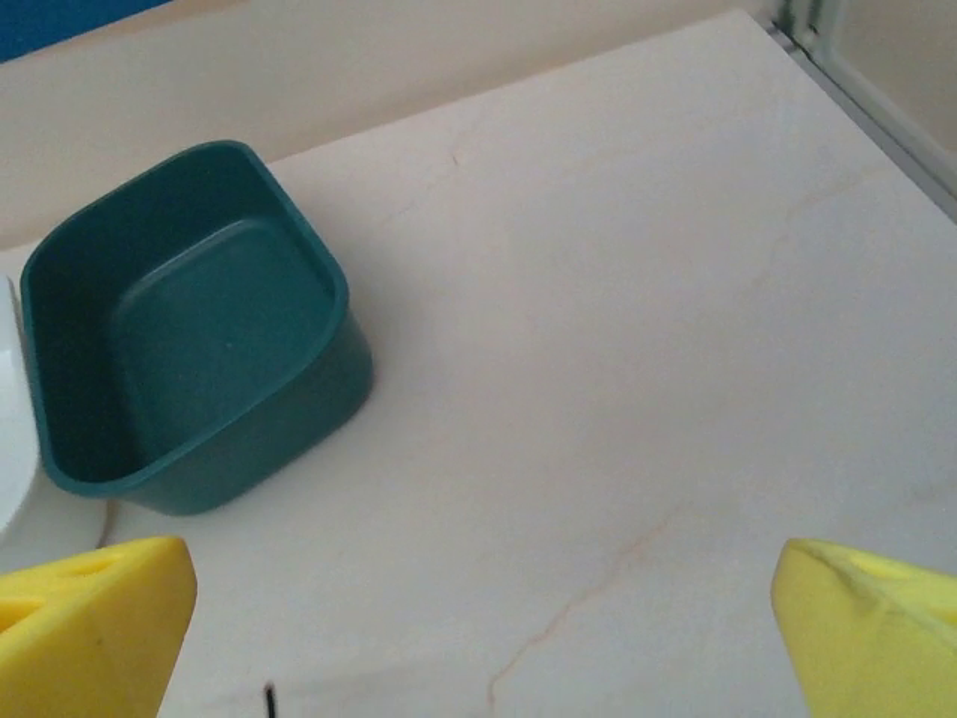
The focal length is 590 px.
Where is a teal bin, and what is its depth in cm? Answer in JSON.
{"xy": [198, 350], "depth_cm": 37.5}
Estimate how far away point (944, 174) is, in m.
0.329
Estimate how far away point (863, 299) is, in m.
0.283
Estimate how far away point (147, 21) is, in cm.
40.9
